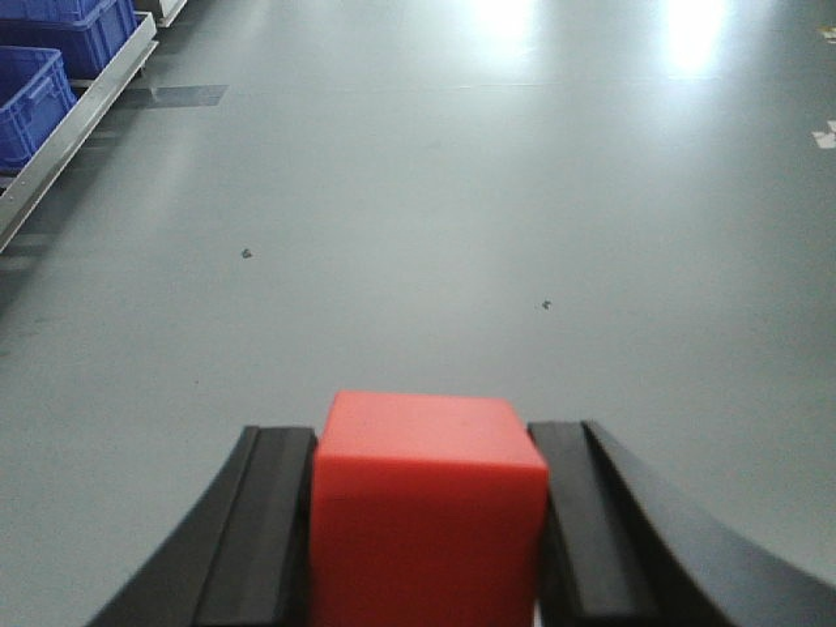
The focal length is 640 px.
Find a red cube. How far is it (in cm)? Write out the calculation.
Position in the image: (429, 516)
Opposite edges: (309, 507), (544, 515)
Span in pixels = √((544 − 309)² + (515 − 507)²) = 235 px
Physical span ≈ 3.3 cm
Depth = focal length × physical span / span in pixels = 640 × 3.3 / 235 = 9.0 cm
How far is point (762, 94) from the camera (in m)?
1.883
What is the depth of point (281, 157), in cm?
195.7
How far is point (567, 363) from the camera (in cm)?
133.7
